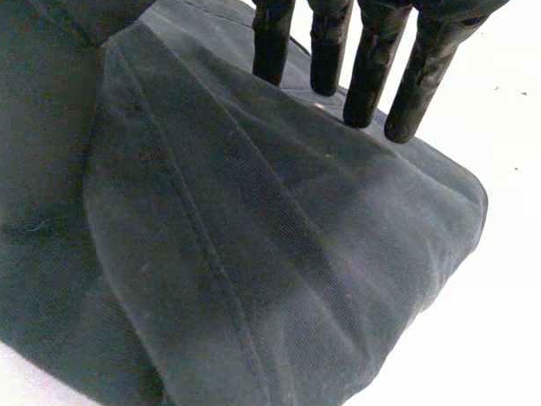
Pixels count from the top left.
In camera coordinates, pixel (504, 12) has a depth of 553 mm.
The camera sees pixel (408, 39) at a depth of 631 mm.
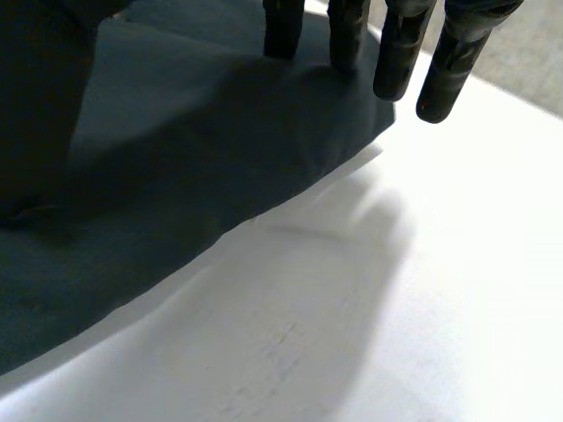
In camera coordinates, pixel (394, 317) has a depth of 150 mm.
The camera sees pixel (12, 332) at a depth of 87 mm.
